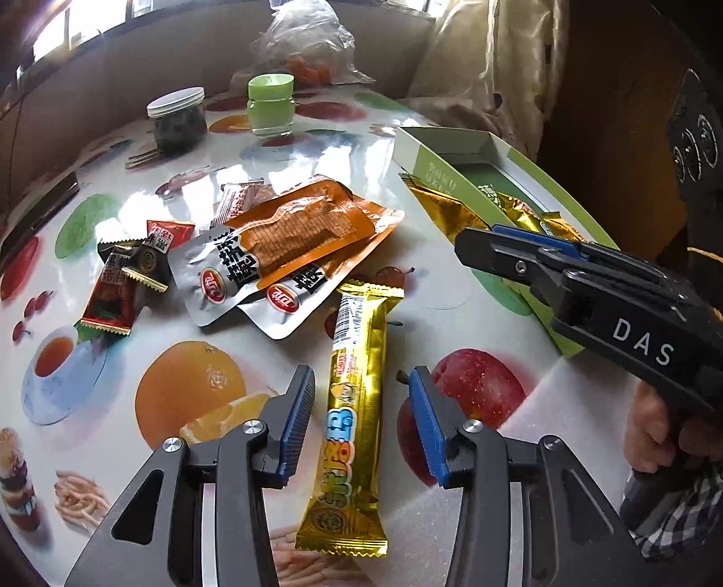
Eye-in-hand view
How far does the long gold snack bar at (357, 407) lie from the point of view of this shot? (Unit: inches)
4.2 inches or so.
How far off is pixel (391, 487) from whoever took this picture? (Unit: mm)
I'd say 106 millimetres.
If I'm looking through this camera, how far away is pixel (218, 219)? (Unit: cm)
I'd say 15.1 centimetres.
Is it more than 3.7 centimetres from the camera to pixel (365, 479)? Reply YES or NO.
YES.
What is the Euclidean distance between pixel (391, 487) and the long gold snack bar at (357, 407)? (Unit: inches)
Just about 1.8 inches.
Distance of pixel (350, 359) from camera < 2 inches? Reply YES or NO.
NO.
